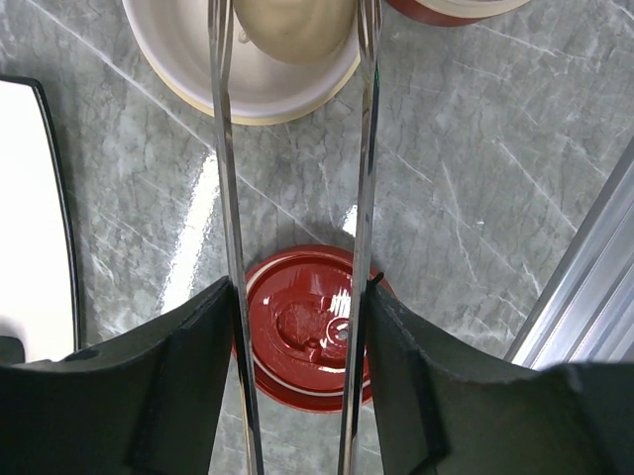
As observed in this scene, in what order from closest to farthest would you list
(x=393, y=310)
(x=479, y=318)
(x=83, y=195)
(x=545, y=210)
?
(x=393, y=310) < (x=83, y=195) < (x=545, y=210) < (x=479, y=318)

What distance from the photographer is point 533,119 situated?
249 millimetres

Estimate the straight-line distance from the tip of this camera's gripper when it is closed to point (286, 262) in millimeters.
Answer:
98

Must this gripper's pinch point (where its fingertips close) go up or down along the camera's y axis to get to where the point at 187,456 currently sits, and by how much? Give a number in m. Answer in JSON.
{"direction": "down", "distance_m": 0.035}

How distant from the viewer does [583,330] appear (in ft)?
1.003

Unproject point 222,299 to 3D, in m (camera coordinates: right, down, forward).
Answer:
(-0.030, 0.019, 0.124)

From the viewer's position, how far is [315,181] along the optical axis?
0.251m

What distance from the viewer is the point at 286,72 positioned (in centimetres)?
20.3

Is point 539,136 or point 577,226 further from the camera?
point 577,226

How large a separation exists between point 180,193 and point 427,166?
160 mm

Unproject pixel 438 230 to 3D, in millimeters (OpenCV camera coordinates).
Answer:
(85, -7, 269)

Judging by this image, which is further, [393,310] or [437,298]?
[437,298]

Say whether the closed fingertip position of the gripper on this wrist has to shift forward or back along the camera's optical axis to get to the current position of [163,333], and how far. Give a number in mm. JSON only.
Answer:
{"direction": "back", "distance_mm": 61}

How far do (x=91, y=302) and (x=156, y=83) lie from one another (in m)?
0.153

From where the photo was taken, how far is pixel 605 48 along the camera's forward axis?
239 mm

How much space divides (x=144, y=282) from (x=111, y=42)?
0.488ft

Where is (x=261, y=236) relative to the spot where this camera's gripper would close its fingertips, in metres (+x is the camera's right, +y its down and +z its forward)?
(-0.031, -0.020, 0.111)

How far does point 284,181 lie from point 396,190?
0.243 feet

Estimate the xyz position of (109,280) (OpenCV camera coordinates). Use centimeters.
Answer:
(-14.0, 2.8, 26.1)

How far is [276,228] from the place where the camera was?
0.259m

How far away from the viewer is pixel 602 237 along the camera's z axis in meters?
0.281

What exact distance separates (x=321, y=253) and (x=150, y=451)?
0.175 meters

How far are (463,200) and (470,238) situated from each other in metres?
0.029

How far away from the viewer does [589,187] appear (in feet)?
0.879

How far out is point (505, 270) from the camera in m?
0.283

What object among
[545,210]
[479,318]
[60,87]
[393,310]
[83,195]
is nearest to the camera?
[393,310]

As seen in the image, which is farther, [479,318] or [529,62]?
[479,318]
